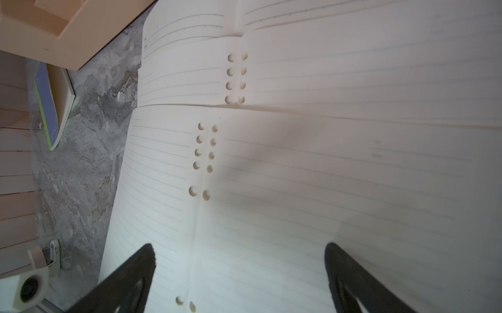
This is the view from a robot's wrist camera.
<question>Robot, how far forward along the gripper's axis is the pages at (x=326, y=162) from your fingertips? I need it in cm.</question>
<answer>3.4 cm</answer>
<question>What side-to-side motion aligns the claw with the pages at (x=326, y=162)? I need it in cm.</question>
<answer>right by 5.3 cm</answer>
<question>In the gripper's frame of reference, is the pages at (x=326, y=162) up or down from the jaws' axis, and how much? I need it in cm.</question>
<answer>up by 3.4 cm</answer>
